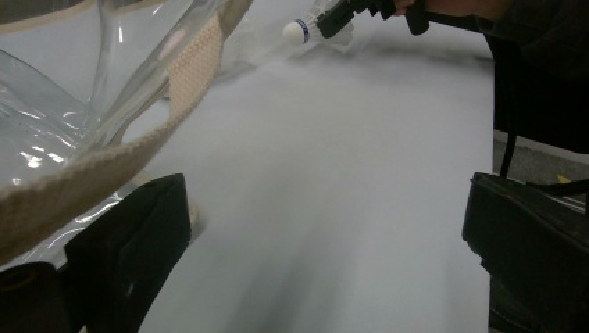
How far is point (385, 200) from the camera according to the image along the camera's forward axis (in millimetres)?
201

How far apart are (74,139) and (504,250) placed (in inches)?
10.16

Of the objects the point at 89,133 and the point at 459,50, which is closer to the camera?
the point at 89,133

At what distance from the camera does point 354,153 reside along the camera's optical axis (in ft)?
0.76

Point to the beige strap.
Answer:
[104, 167]

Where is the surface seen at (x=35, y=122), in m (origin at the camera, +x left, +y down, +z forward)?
(0.196, -0.033, 0.226)

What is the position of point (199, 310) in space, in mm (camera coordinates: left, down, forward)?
(44, 66, 138)

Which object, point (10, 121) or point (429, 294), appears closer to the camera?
point (429, 294)

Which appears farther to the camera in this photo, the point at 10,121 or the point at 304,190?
the point at 10,121

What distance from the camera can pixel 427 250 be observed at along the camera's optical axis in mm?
175

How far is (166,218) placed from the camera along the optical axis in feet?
0.25

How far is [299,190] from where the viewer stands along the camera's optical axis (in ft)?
0.65

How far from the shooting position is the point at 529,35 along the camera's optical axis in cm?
32.1

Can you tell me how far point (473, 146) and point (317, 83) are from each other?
0.15 m

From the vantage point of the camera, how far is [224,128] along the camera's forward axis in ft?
0.79

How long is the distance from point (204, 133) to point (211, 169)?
4.1 centimetres

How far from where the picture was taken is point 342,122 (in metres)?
0.26

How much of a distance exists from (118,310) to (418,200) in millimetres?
187
